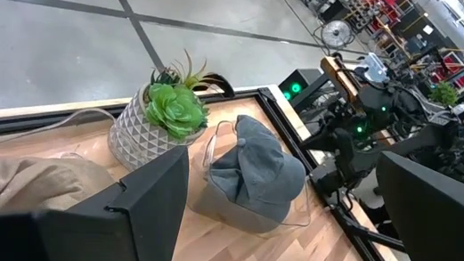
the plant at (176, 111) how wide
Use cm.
10.4 cm

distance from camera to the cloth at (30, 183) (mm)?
324 mm

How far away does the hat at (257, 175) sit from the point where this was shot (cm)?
54.9 cm

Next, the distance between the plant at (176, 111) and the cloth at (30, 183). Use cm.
20.5 cm

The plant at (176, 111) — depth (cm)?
46.9 cm

